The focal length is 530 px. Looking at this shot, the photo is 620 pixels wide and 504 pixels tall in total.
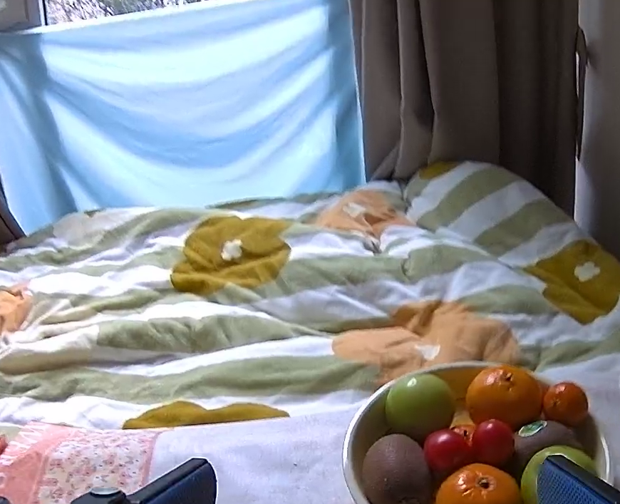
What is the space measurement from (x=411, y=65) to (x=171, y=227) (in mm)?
672

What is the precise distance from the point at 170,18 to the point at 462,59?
0.820 metres

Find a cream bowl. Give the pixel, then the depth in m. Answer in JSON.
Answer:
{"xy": [360, 419], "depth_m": 0.388}

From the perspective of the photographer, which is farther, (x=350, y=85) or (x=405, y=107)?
(x=350, y=85)

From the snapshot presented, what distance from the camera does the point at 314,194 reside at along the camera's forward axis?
55.99 inches

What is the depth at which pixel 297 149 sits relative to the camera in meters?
1.585

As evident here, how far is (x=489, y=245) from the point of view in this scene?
108.6 centimetres

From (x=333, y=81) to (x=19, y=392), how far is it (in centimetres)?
116.1

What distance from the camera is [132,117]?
1.516 meters

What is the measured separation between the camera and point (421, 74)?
4.001 ft

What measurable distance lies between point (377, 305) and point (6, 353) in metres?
0.694

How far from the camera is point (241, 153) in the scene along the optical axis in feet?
5.181

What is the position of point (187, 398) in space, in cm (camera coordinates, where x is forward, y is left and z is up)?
(76.3, 18.7, -21.4)

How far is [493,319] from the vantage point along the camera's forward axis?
79.8cm

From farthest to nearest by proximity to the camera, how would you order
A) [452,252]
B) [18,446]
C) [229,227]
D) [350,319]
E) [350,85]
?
[350,85] → [229,227] → [452,252] → [350,319] → [18,446]

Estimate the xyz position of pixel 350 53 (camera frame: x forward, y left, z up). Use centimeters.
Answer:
(148.4, -10.3, 58.5)

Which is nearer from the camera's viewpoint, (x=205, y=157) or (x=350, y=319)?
(x=350, y=319)

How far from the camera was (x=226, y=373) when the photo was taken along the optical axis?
0.782m
